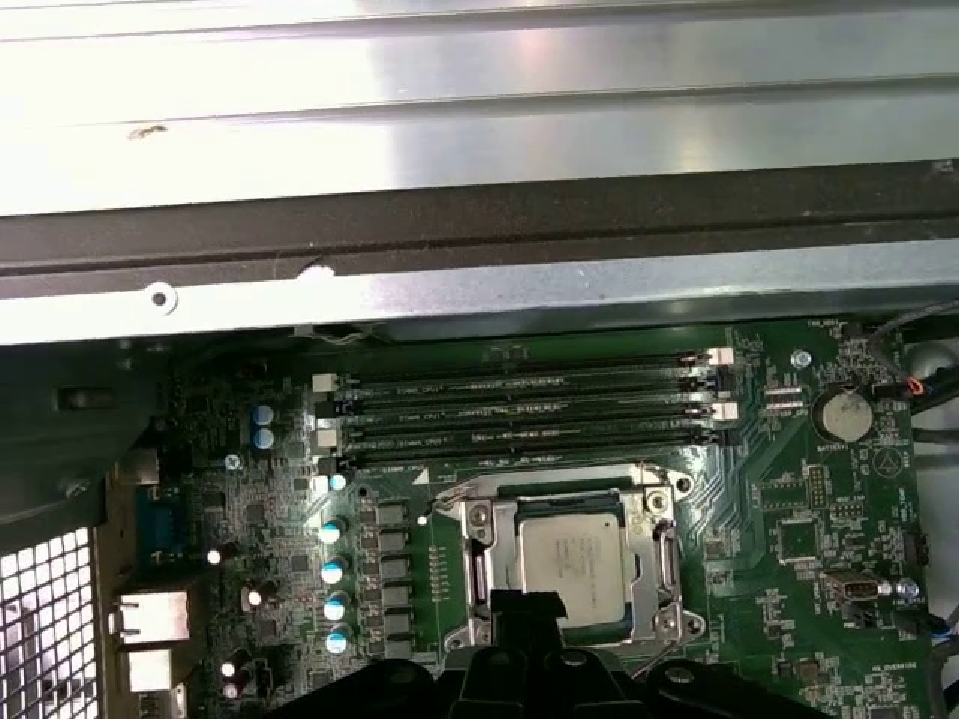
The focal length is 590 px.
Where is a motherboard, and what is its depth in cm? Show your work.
Location: (705, 483)
Edges: (141, 519), (917, 519)
Size in pixels = 917 − 141 = 776 px
Real size ≈ 30.5 cm
Distance from the camera = focal length × real size / size in pixels = 590 × 30.5 / 776 = 23.2 cm
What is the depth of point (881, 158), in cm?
26.5
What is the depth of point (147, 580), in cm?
21.0
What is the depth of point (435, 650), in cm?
22.9
